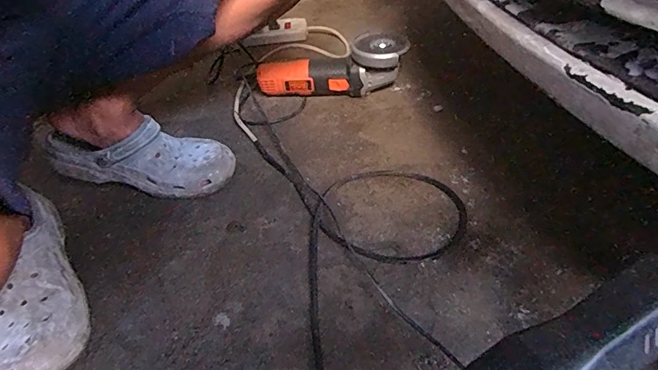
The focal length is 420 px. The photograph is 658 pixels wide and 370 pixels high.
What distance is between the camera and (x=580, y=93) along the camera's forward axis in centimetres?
30.1

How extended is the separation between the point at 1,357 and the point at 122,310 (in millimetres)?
119

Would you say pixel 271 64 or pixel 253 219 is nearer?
pixel 253 219

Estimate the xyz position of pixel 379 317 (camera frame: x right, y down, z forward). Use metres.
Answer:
(0.056, 0.146, 0.461)

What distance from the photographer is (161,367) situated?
440mm

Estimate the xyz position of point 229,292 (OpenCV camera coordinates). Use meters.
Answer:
(-0.122, 0.131, 0.508)

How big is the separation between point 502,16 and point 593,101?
5.39 inches

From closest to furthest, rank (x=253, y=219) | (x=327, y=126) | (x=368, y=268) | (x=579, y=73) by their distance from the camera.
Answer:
(x=579, y=73)
(x=368, y=268)
(x=253, y=219)
(x=327, y=126)

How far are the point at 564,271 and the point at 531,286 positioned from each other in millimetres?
44

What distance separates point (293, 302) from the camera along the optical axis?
1.599ft

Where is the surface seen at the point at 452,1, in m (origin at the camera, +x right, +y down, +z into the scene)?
(0.146, -0.216, 0.493)

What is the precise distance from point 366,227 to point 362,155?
5.92 inches

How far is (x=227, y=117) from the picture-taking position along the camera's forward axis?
81.0cm

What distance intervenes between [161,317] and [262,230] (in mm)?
163

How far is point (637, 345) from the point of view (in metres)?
0.188

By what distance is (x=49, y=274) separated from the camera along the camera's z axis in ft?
1.583

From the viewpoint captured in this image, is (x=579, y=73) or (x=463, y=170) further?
(x=463, y=170)

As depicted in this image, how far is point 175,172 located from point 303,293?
274mm

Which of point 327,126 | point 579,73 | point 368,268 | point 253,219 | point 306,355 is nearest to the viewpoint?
point 579,73

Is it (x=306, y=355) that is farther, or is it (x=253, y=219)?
(x=253, y=219)

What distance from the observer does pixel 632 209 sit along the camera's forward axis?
0.518 m

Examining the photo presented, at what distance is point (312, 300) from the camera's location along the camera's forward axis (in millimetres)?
486

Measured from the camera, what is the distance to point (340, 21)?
3.652ft
